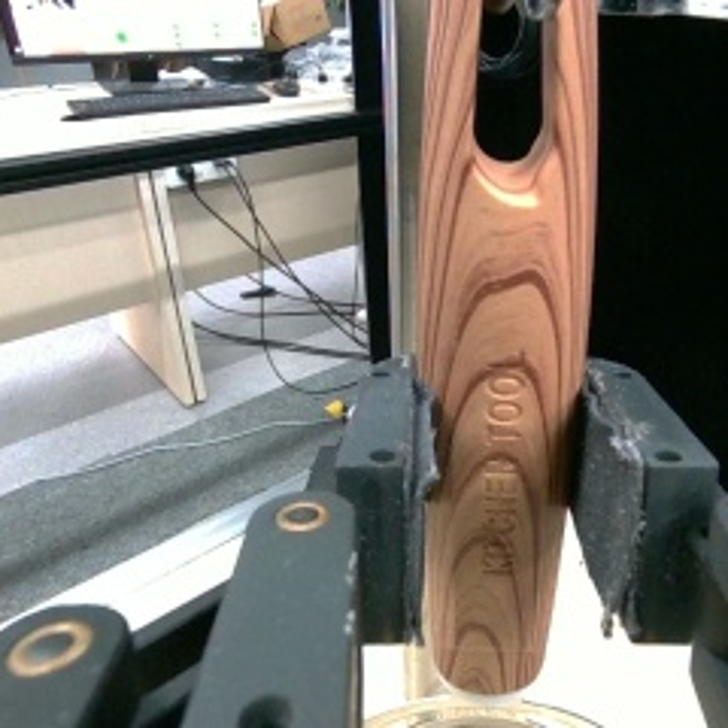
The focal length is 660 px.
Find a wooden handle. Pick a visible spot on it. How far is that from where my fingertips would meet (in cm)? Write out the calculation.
Where the fingertips would meet: at (499, 408), depth ≈ 11.4 cm
Wooden handle: at (508, 210), depth ≈ 9.0 cm
Forward = object depth - fingertip depth = 9.0 - 11.4 = -2.4 cm
Right of the fingertips ≈ -0.1 cm
Down from the fingertips ≈ -2.8 cm
Straight-line distance = sqrt(forward^2 + right^2 + down^2) = sqrt((-2.4)^2 + (-0.1)^2 + (-2.8)^2) = 3.7 cm
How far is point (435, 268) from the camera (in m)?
0.093
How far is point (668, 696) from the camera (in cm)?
41.9
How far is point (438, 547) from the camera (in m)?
0.113
